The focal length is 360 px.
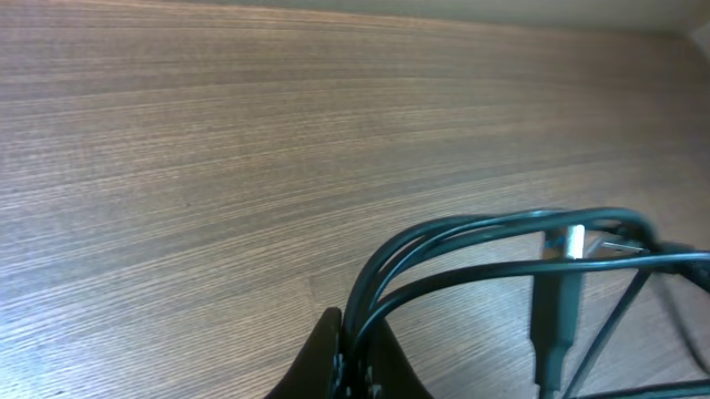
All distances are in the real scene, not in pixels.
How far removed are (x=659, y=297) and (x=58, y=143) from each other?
23.55 inches

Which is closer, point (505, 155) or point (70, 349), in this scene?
point (70, 349)

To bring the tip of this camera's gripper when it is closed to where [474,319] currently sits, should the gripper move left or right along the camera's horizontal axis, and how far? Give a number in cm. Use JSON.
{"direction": "right", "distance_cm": 10.4}

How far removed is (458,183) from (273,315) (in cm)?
22.2

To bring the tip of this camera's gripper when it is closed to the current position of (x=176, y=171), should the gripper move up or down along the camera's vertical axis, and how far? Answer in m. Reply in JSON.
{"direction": "up", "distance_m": 0.056}

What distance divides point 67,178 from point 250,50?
0.19m

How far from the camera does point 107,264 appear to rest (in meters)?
0.23

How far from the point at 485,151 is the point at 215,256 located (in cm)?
29.9

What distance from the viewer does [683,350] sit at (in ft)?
1.26

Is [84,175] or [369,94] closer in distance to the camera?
[84,175]

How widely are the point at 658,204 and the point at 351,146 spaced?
0.44 metres

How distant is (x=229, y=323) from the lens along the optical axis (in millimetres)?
245

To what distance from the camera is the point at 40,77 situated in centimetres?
26.6

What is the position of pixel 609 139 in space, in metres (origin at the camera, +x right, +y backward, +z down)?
(0.356, -0.499, -0.086)

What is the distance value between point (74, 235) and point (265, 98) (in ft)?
0.59

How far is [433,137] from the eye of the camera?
0.38m

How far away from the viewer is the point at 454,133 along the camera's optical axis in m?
0.39

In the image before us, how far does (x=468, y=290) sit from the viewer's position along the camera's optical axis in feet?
1.05

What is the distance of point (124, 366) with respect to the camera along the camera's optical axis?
216 millimetres

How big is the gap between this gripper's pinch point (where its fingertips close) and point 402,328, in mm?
206

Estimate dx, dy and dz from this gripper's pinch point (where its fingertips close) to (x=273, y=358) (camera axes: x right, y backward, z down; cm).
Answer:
(-5.5, -15.1, 7.5)

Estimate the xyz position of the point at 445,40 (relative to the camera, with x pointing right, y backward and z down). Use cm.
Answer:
(11.5, -45.6, -20.4)

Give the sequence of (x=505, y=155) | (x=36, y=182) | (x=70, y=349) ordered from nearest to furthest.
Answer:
1. (x=70, y=349)
2. (x=36, y=182)
3. (x=505, y=155)

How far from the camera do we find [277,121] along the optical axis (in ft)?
1.06

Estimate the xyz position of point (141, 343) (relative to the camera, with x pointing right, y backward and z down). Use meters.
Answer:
(-0.134, -0.223, 0.090)

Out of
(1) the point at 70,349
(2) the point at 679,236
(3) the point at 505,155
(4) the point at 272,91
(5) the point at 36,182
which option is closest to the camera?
(1) the point at 70,349
